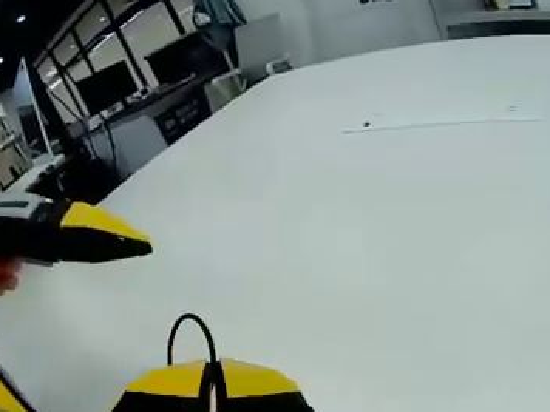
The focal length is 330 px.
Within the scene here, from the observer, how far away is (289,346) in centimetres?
19.9

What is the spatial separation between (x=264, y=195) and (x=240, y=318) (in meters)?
0.179

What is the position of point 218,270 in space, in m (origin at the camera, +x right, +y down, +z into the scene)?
(-0.050, 0.059, 0.290)

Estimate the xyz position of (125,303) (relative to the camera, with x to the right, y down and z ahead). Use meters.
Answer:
(-0.143, 0.097, 0.289)

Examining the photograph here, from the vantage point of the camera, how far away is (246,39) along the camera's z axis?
2.200 metres

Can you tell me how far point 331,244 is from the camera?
27.2 centimetres

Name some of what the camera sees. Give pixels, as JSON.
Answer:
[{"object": "rubber ring", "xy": [190, 318]}]

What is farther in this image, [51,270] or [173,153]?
[173,153]

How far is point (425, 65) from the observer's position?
62.8 cm

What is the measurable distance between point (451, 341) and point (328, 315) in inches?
3.39

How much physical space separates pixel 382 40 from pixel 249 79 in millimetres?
1470

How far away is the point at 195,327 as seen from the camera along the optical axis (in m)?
0.237

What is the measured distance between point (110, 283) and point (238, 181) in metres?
0.213

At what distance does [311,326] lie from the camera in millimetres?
208

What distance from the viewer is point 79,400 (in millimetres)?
192

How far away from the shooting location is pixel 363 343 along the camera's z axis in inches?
7.22

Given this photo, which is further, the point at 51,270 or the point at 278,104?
the point at 278,104

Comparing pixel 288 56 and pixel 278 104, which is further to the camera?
pixel 288 56
